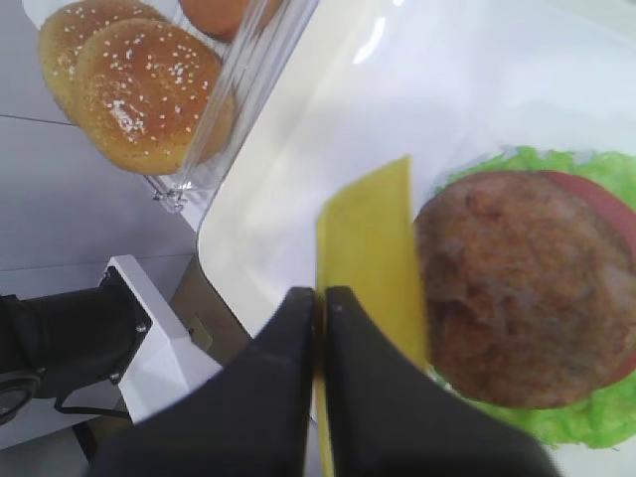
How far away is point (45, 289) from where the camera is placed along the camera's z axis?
4.292ft

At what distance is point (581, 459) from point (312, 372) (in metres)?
0.160

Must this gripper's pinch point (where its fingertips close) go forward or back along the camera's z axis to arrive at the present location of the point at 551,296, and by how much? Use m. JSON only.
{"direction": "forward", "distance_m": 0.054}

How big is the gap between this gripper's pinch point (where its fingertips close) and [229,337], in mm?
1571

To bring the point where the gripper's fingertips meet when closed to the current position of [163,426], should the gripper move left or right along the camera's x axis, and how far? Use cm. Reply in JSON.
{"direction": "left", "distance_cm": 1.8}

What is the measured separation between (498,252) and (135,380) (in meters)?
0.423

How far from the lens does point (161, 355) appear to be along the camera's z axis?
466mm

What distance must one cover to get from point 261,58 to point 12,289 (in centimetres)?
121.2

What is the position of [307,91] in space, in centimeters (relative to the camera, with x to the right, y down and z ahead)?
(-0.8, -7.6, 28.1)

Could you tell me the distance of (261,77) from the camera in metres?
0.308

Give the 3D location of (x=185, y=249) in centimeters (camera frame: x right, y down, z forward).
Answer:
(-45.1, 8.9, 161.8)

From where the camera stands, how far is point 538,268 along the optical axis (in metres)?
0.175

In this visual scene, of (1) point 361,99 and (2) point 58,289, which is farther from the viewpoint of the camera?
(2) point 58,289

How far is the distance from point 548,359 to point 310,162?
167mm

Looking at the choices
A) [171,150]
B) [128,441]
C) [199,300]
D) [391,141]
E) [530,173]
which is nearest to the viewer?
[128,441]

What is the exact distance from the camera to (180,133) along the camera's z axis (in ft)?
0.940

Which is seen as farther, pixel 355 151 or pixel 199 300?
pixel 199 300

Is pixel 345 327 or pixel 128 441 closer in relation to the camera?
pixel 128 441

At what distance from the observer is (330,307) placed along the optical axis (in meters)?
0.104

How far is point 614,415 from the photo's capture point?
0.589 feet

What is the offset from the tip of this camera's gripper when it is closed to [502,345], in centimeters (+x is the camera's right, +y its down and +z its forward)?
(6.9, 1.3, 6.5)

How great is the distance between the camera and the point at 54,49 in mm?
295

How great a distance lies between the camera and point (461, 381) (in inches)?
7.64

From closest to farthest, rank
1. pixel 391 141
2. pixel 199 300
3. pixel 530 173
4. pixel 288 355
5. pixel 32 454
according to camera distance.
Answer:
1. pixel 288 355
2. pixel 530 173
3. pixel 391 141
4. pixel 199 300
5. pixel 32 454

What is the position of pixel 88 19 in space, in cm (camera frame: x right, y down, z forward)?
(-14.2, -12.5, 29.9)

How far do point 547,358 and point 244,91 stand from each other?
235 mm

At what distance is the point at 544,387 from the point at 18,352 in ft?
1.257
